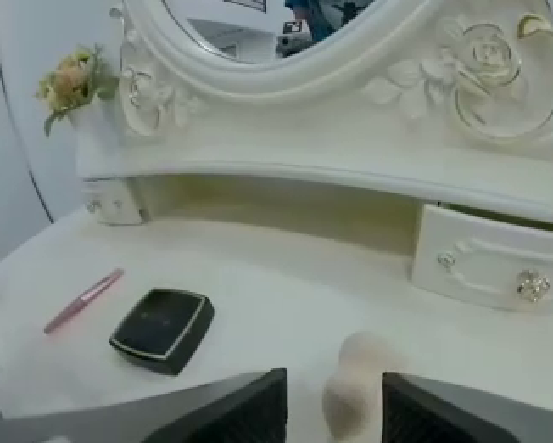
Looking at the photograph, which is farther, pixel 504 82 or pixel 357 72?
pixel 357 72

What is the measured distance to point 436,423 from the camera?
0.175ft

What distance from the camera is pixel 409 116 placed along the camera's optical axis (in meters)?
0.250

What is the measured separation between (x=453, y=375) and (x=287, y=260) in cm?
18.1

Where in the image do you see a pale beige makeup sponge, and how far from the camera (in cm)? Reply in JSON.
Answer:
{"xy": [357, 369], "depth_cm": 14.0}

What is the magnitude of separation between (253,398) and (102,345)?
18.9 centimetres

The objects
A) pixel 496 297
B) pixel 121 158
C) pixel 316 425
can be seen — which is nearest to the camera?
pixel 316 425

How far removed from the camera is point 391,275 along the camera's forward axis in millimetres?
212

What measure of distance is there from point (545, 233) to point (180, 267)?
33.1 cm

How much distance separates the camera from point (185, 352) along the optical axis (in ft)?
0.557

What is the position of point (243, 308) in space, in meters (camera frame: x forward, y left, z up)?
(0.211, 0.029, -0.072)

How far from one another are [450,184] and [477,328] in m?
0.111

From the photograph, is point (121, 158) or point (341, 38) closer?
point (341, 38)

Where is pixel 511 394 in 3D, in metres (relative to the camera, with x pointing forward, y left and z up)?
(0.093, -0.139, -0.105)

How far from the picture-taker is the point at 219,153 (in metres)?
0.310

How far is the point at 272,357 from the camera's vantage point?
0.164 metres

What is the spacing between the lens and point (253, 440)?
7.7cm

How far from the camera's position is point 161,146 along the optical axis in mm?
448
